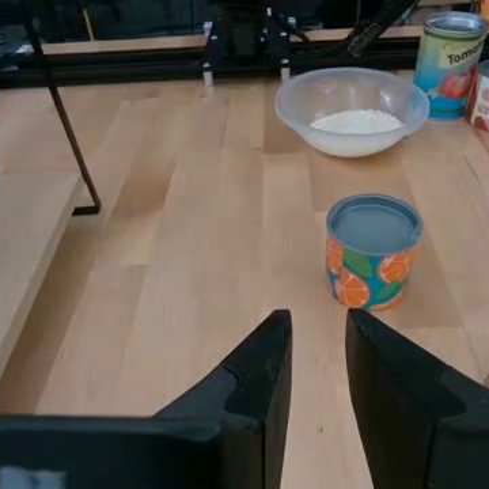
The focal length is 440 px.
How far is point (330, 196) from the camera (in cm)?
41.5
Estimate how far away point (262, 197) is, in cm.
41.7
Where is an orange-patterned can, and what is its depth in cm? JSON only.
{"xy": [374, 254], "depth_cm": 27.7}
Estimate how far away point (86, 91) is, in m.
0.606
